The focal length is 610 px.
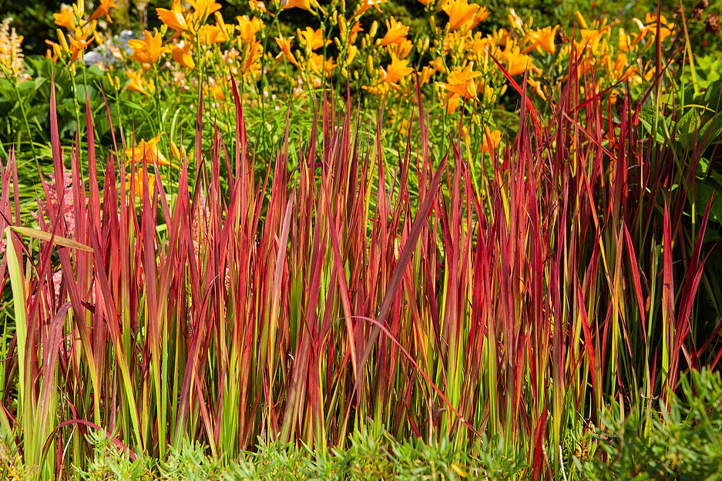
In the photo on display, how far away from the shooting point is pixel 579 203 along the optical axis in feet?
5.34

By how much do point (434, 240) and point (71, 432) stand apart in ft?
2.85

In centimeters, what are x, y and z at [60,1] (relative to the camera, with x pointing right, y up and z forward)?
(-393, 313, 798)

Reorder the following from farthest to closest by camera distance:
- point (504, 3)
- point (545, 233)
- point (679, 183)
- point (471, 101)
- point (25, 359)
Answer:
point (504, 3) > point (471, 101) > point (679, 183) > point (545, 233) > point (25, 359)

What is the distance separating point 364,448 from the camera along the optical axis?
961 millimetres

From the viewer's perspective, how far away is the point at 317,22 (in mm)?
7574

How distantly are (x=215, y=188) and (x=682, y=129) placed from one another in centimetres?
150

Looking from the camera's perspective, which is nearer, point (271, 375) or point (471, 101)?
point (271, 375)

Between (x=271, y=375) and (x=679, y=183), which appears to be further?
(x=679, y=183)

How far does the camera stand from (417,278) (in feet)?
4.59

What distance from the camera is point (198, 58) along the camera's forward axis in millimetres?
2113

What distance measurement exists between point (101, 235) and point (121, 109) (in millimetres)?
2484

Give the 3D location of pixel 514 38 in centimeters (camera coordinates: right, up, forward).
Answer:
(85, 112, 344)

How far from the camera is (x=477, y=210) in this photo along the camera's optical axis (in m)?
1.36

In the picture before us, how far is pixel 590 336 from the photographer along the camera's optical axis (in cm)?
131

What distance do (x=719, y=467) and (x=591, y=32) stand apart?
2.02m

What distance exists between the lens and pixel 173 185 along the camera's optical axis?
8.76 ft

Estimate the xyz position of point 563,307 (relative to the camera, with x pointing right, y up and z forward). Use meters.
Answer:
(0.47, -0.15, 1.42)

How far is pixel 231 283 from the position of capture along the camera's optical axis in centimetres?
128

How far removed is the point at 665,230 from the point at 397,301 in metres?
0.58

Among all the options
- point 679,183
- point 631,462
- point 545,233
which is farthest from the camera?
point 679,183

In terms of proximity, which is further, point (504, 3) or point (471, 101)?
point (504, 3)

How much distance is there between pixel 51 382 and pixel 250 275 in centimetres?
45
